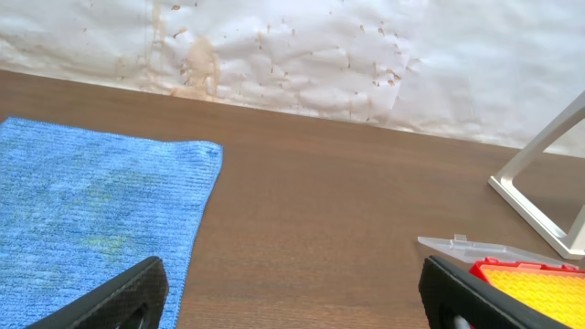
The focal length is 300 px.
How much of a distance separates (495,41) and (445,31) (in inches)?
4.21

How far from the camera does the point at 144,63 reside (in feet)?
1.807

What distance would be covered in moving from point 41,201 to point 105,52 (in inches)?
13.70

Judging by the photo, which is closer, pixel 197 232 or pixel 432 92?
pixel 197 232

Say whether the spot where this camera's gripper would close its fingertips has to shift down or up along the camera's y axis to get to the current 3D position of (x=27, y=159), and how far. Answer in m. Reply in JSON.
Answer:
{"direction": "up", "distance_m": 0.043}

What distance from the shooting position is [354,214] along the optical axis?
14.96 inches

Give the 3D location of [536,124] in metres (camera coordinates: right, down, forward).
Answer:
(0.559, -0.091, 0.656)

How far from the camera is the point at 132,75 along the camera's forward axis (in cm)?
56.0

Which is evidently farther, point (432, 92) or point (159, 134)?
point (432, 92)

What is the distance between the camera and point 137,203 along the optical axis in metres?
0.323

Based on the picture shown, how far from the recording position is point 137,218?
0.306m

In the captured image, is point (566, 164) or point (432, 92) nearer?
point (432, 92)

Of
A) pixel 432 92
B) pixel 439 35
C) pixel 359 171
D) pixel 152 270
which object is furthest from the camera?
pixel 432 92

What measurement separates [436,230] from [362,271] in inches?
5.58

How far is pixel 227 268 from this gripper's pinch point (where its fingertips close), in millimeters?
201

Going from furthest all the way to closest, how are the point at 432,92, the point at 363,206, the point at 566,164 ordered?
1. the point at 566,164
2. the point at 432,92
3. the point at 363,206

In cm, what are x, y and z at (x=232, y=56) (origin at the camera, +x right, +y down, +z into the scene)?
(-9.9, -20.4, 55.2)

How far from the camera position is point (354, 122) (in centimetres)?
62.8

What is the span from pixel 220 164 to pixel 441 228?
305 mm

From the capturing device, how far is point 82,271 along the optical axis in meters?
0.248

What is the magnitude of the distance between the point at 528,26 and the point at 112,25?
0.763 meters

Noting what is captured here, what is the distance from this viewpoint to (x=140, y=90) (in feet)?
1.877

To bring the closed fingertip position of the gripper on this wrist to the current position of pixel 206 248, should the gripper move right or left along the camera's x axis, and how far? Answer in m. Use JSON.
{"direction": "left", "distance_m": 0.080}

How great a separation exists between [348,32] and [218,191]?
380mm

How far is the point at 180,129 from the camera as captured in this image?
478mm

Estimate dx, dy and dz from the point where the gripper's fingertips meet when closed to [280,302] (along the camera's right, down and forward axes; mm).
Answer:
(-5, 85, 163)

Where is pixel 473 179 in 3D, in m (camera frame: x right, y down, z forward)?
(0.326, 0.024, 0.513)
